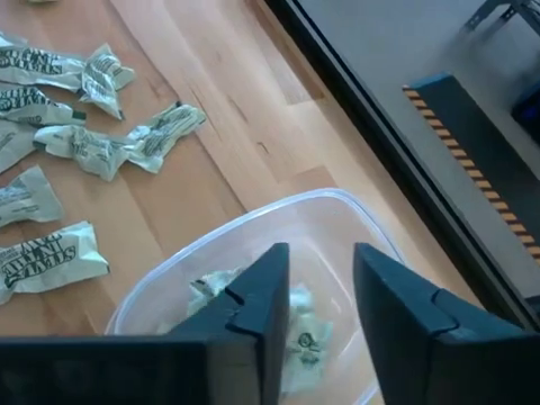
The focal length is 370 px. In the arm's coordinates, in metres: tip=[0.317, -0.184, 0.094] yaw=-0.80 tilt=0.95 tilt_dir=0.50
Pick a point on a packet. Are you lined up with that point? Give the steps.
Packet: at (55, 260)
Spot straight below the gripper: (244, 331)
Offset right in the picture ≈ -0.094 m
Offset up in the picture ≈ 0.021 m
Picture right, in the arm's axes = (cos(yaw), sin(yaw)) = (cos(-0.80), sin(-0.80)) = (0.697, -0.717)
Picture up, in the arm's axes = (-sin(yaw), cos(yaw)) = (0.717, 0.697)
Move = offset right × picture right + offset up × picture up = -0.094 × (0.697, -0.717) + 0.021 × (0.717, 0.697) = (-0.050, 0.082) m
Target = tip + move = (0.317, -0.184) + (-0.050, 0.082) = (0.267, -0.102) m
Length of the move = √((-0.050)² + 0.082²) = 0.096 m
Lined up (within 0.02 m)? 0.096 ≥ 0.02, so no
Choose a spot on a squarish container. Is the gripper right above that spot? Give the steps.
Squarish container: at (317, 219)
Spot straight below the gripper: (244, 331)
Offset right in the picture ≈ 0.044 m
Offset up in the picture ≈ 0.076 m
Picture right, in the arm's axes = (cos(yaw), sin(yaw)) = (cos(-0.80), sin(-0.80)) = (0.697, -0.717)
Picture up, in the arm's axes = (-sin(yaw), cos(yaw)) = (0.717, 0.697)
Move = offset right × picture right + offset up × picture up = 0.044 × (0.697, -0.717) + 0.076 × (0.717, 0.697) = (0.085, 0.021) m
Target = tip + move = (0.317, -0.184) + (0.085, 0.021) = (0.402, -0.163) m
Length of the move = √(0.085² + 0.021²) = 0.088 m
Lined up (within 0.02 m)? 0.088 ≥ 0.02, so no
